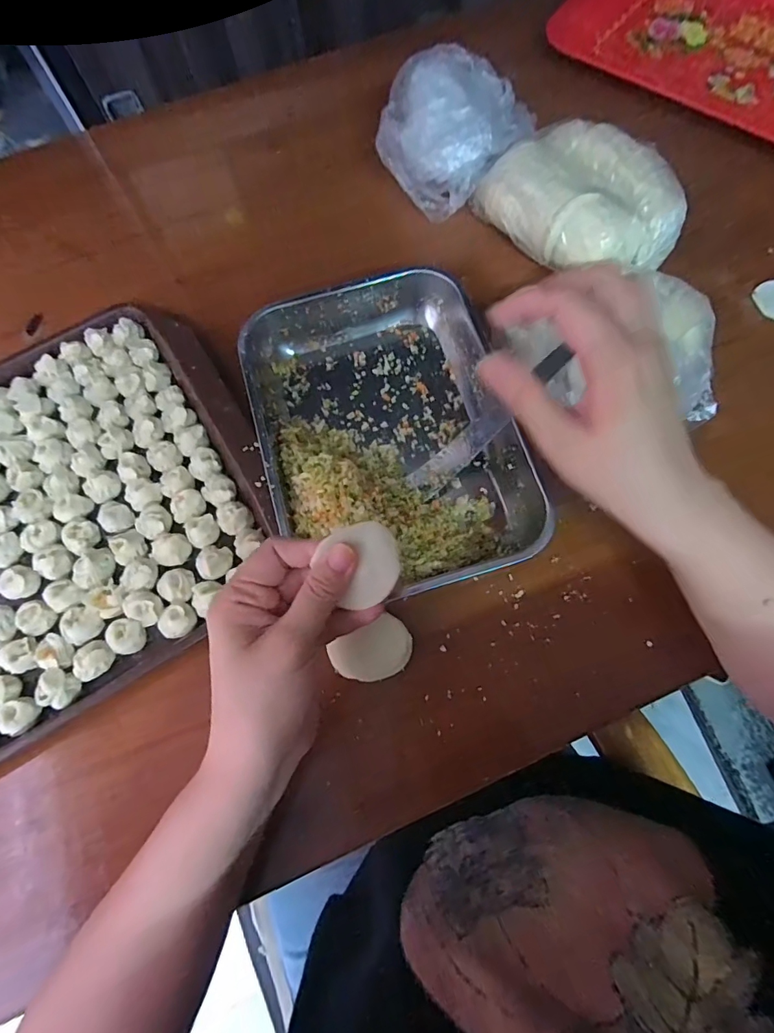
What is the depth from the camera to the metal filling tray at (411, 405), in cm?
35.8
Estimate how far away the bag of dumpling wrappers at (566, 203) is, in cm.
41.1
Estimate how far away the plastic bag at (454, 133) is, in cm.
43.1
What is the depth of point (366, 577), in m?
0.254
